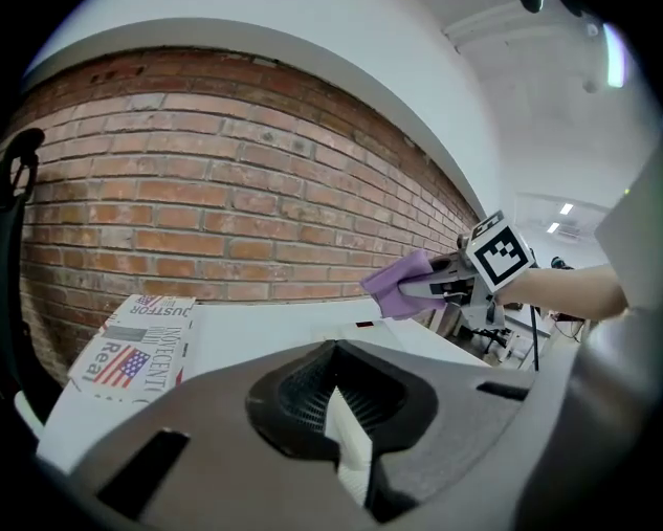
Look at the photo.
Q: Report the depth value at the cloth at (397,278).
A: It's about 0.255 meters away.
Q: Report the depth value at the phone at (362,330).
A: It's about 0.278 meters away.
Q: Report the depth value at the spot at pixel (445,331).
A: It's about 1.717 meters away.
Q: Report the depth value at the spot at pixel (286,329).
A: It's about 0.341 meters away.
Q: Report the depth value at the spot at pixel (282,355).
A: It's about 0.084 meters away.
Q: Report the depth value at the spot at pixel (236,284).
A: It's about 0.379 meters away.
